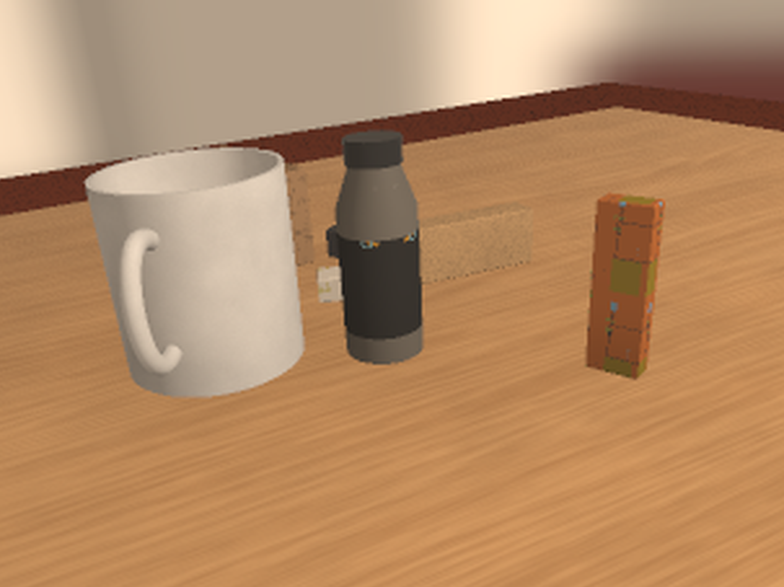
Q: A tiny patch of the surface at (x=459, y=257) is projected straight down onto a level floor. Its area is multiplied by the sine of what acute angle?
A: 0 degrees
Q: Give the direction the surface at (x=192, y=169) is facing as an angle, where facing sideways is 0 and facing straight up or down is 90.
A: 0 degrees
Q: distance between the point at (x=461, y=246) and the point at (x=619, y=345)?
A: 16.0 cm
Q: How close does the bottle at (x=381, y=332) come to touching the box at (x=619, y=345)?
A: 8.8 cm
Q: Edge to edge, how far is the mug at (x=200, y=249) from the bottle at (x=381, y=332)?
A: 2.4 cm
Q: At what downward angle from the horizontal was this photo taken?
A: 22 degrees
